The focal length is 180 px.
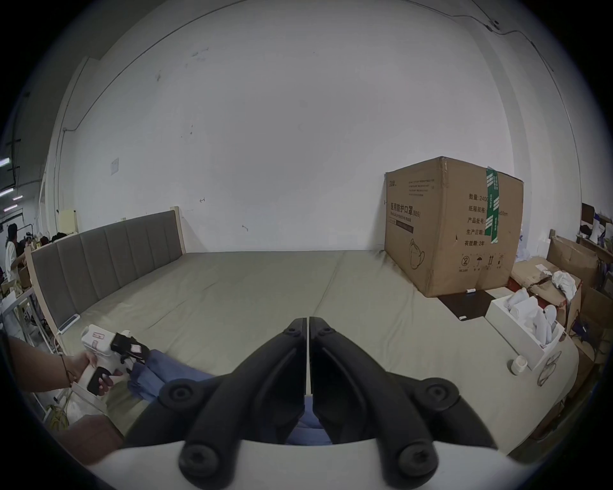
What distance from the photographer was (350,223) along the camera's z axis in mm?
1123

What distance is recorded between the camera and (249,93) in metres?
0.93

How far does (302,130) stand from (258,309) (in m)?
1.03

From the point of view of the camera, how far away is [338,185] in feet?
3.50

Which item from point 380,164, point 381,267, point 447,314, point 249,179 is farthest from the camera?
point 249,179

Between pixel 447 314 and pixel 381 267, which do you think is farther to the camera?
pixel 381 267

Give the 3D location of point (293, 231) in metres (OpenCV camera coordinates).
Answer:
(-0.083, -0.091, 1.167)

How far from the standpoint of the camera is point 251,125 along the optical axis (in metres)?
1.00

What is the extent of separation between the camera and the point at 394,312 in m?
0.50

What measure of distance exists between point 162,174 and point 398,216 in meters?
1.77

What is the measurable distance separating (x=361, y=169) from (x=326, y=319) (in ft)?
2.98

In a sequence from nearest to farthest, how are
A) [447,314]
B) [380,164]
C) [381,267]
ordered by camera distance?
[447,314] < [381,267] < [380,164]

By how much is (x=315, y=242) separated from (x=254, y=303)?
66.4 cm

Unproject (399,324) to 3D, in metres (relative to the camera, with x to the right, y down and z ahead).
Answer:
(0.266, 0.227, 0.445)

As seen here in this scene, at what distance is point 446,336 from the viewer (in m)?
0.35

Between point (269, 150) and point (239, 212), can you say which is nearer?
point (269, 150)

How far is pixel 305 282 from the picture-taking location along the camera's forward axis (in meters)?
0.74

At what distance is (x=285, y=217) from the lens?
1147 millimetres

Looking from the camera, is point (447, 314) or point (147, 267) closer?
point (447, 314)

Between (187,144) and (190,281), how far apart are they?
1050mm

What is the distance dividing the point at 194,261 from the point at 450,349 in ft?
4.41

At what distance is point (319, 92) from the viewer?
90.2 cm

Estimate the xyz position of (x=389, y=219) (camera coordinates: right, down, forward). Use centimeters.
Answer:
(50.4, -16.0, 102.3)
